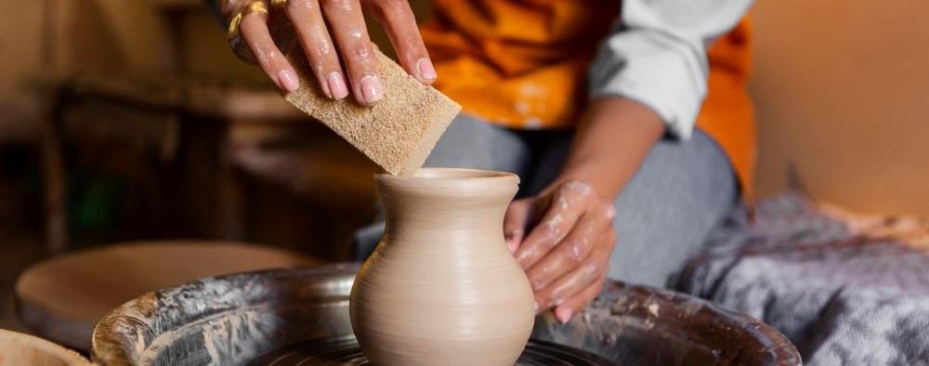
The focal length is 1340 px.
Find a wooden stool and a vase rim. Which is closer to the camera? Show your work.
Wooden stool: pixel (124, 280), depth ~ 132.0 cm
Vase rim: pixel (451, 176), depth ~ 87.0 cm
Compare the depths: 87.0 < 132.0
Closer: vase rim
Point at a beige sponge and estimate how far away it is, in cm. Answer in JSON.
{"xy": [385, 120], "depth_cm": 83.8}
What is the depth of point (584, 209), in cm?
96.6
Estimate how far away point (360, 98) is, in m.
0.832
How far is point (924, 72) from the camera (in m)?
1.323
